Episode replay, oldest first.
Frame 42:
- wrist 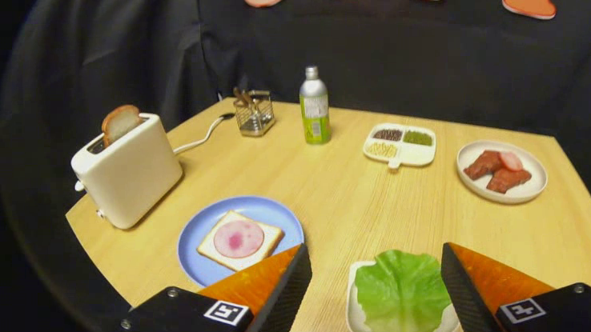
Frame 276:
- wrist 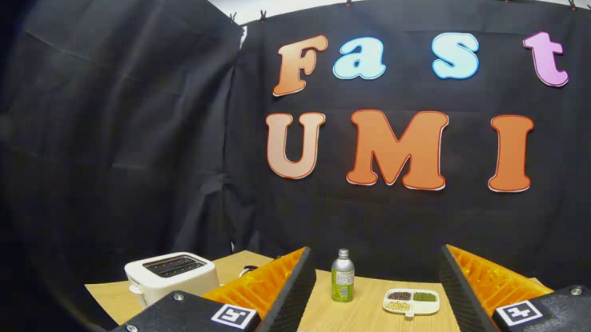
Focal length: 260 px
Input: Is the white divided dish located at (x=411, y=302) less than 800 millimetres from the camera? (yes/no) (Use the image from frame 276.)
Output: yes
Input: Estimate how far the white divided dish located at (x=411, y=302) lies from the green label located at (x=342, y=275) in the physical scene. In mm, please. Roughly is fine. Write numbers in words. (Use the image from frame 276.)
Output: two hundred thirteen millimetres
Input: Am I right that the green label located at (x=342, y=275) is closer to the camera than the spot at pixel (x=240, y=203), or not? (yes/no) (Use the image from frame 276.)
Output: yes
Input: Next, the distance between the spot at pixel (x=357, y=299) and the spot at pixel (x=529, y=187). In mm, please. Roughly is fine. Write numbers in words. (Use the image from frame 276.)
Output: seven hundred six millimetres
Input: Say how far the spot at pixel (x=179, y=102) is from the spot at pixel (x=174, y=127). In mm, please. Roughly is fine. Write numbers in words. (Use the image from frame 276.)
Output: one hundred forty-six millimetres
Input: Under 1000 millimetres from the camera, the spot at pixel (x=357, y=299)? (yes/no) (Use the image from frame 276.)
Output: yes
